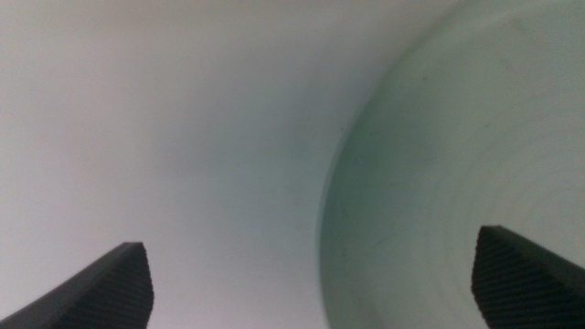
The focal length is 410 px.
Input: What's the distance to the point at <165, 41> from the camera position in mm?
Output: Around 137 millimetres.
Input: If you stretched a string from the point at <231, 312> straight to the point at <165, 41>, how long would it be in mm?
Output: roughly 99 millimetres
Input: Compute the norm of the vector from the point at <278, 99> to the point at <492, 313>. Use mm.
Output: 89 millimetres
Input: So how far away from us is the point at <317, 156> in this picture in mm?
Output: Roughly 143 millimetres.
